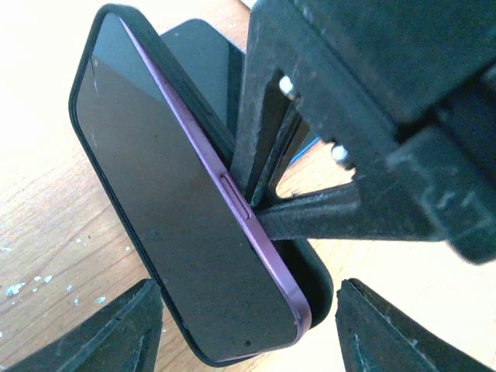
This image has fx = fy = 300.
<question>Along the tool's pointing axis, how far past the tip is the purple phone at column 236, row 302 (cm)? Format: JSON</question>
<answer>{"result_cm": 1.3}</answer>
